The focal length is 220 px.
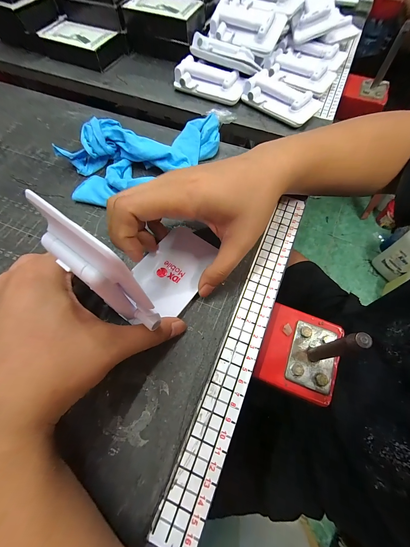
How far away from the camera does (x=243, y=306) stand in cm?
20.3

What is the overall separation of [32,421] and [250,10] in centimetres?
56.2

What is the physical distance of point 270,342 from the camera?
0.679ft

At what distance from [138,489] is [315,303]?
0.45 meters

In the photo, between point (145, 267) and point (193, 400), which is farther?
point (145, 267)

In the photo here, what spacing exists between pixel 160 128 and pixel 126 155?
3.30 inches

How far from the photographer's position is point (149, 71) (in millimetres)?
393

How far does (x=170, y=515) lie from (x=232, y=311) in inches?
5.89

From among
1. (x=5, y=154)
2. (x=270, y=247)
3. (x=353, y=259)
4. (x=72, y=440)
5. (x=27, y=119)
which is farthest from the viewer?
(x=353, y=259)

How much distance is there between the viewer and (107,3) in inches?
14.53

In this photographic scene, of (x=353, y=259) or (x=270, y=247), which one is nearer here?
(x=270, y=247)

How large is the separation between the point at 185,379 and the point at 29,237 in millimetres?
227

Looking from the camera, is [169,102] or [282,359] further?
[169,102]

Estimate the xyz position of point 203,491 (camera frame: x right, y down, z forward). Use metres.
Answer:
(0.000, 0.153, 0.143)

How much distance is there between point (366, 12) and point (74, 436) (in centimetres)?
91.8

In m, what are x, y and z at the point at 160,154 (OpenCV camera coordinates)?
(-0.050, -0.139, 0.264)

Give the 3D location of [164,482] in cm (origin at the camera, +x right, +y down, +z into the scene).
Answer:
(-2.8, 14.8, 14.7)

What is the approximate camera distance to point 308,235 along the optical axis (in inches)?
47.10

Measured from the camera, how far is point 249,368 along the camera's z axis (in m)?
0.18

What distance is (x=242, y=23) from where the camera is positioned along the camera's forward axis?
344 millimetres

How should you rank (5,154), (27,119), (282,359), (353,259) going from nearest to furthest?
(282,359)
(5,154)
(27,119)
(353,259)

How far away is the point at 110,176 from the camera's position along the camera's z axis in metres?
0.26

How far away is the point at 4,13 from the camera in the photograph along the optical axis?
1.260ft
